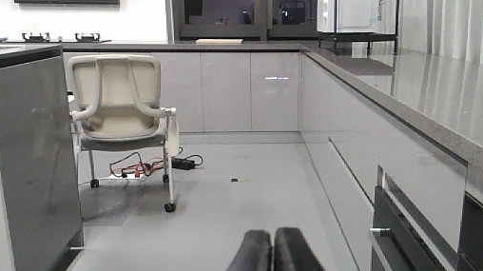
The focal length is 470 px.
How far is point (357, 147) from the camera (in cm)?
176.7
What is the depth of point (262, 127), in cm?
396.5
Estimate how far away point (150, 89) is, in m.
2.443
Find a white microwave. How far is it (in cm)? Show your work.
Position in the image: (357, 6)
Opposite edges: (318, 10), (378, 10)
Apparent size = 378 - 318 = 60 px
True size ≈ 37.2 cm
Depth = focal length * true size / apparent size = 470 * 37.2 / 60 = 291.4 cm
